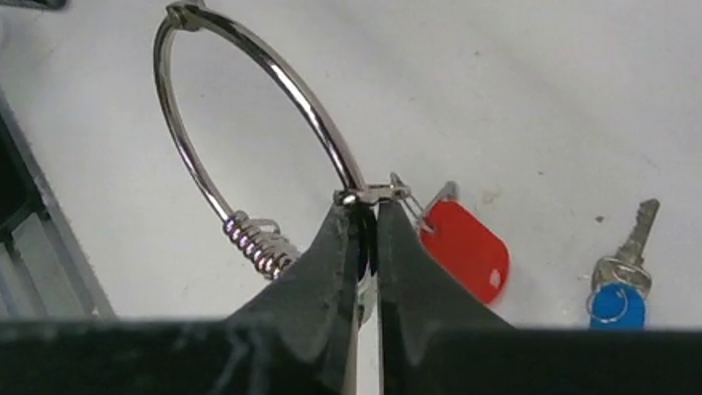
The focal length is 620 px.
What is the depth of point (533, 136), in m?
0.316
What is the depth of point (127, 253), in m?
0.370
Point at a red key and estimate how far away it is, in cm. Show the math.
Position in the image: (469, 250)
Endpoints: (427, 214), (506, 283)
Apparent size = sqrt((506 - 427)^2 + (283 - 214)^2) = 105 px
Actual size ≈ 5.0 cm
Distance = focal length * actual size / apparent size = 620 * 5.0 / 105 = 29.5 cm
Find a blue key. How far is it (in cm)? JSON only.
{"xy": [618, 304], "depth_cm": 27.2}
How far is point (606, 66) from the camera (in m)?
0.317
